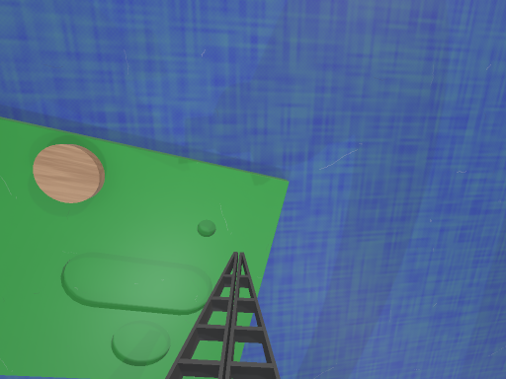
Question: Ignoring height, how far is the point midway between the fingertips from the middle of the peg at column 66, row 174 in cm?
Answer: Approx. 12 cm.

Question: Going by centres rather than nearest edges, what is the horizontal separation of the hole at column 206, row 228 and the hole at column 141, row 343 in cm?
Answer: Approx. 13 cm.

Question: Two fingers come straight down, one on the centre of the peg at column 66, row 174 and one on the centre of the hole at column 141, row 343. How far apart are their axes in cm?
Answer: Approx. 16 cm.

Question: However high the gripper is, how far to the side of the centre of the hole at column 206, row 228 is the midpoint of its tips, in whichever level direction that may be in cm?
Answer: Approx. 2 cm.

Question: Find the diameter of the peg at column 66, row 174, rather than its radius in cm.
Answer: Approx. 4 cm.

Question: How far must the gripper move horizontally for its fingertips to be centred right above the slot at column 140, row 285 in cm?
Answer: Approx. 9 cm.

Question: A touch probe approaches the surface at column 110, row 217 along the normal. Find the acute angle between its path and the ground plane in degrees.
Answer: Approx. 90°.

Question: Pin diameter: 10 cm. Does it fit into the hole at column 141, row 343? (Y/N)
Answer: N.

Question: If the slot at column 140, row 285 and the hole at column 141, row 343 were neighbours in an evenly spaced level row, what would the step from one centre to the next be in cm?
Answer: Approx. 6 cm.

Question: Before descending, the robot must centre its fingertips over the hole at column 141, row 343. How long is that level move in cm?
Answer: Approx. 14 cm.

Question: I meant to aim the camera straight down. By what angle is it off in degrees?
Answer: Approx. 15°.

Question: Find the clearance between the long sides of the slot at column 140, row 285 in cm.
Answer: Approx. 5 cm.

